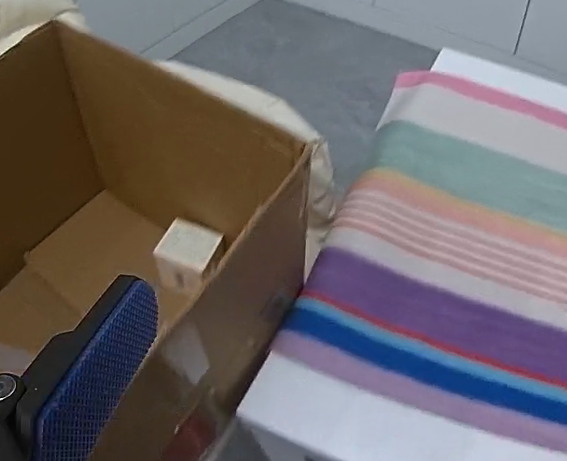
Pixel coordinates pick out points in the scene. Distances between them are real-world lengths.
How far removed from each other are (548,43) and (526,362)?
1121 mm

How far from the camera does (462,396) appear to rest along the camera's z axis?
35.5 cm

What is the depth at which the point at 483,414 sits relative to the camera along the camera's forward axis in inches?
13.55

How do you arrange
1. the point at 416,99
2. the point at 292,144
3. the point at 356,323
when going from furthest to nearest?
the point at 416,99 → the point at 356,323 → the point at 292,144

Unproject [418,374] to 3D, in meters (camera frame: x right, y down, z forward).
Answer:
(0.102, 0.116, 0.369)

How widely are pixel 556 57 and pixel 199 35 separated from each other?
109.0 cm

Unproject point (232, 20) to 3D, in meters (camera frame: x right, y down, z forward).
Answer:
(-0.187, -0.689, 1.543)

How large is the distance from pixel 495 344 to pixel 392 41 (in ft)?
4.16

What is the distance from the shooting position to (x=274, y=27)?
149.9cm

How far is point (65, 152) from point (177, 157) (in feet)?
0.49

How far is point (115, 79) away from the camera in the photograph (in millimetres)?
378

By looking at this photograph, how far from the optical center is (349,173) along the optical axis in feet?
3.66

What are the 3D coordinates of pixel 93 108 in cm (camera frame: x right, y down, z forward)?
(-18.3, -10.7, 43.5)

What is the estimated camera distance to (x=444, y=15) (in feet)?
4.22

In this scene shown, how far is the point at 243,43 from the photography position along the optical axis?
1.45m

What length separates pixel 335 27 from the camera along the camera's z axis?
149.0 centimetres

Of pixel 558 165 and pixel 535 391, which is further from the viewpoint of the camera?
pixel 558 165

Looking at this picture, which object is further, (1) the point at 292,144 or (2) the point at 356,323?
(2) the point at 356,323

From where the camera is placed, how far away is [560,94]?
0.56 metres

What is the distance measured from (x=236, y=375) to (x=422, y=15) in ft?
4.27

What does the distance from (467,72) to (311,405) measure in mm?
468

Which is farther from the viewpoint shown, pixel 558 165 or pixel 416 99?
pixel 416 99

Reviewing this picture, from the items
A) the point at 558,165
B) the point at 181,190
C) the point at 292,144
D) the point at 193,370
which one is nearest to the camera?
the point at 193,370
